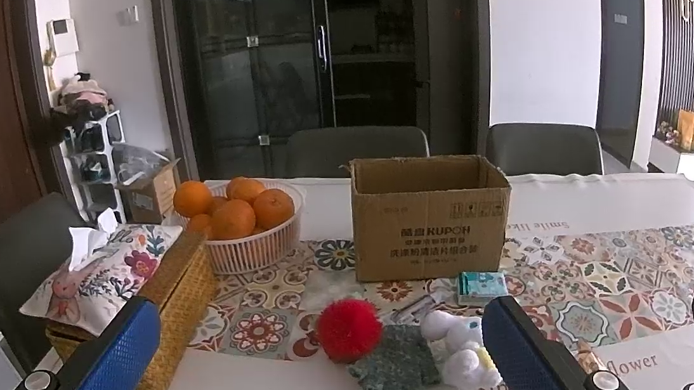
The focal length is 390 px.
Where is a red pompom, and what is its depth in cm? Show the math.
Location: (349, 330)
Endpoints: (320, 345), (377, 314)
Span in the image = √((377 − 320)² + (345 − 314)²) = 65 px
Physical span ≈ 7.5 cm
Depth = focal length × physical span ÷ span in the image = 390 × 7.5 ÷ 65 = 45.0 cm
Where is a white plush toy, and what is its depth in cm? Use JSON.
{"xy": [456, 347], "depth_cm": 38.8}
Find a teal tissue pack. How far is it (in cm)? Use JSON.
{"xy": [483, 287], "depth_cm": 50.5}
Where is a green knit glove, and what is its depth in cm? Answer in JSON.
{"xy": [396, 371], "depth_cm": 39.0}
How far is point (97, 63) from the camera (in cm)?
179.3
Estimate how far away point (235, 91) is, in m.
1.883
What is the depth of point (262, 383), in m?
0.421
